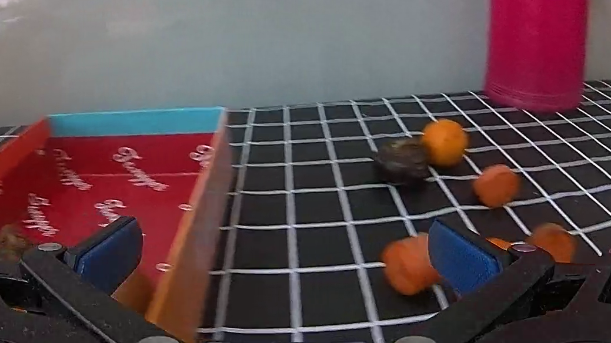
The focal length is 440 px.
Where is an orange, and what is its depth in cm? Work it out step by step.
Location: (446, 140)
Edge pixels: (436, 120), (455, 165)
Span in the image = sqrt((455 - 436)^2 + (165 - 120)^2) = 49 px
True span ≈ 3.9 cm
Depth = focal length * true span / span in the image = 440 * 3.9 / 49 = 35.0 cm
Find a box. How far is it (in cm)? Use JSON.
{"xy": [76, 172], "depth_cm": 35.6}
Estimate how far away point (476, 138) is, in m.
0.392
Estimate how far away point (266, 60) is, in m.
0.527
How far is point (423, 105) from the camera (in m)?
0.486
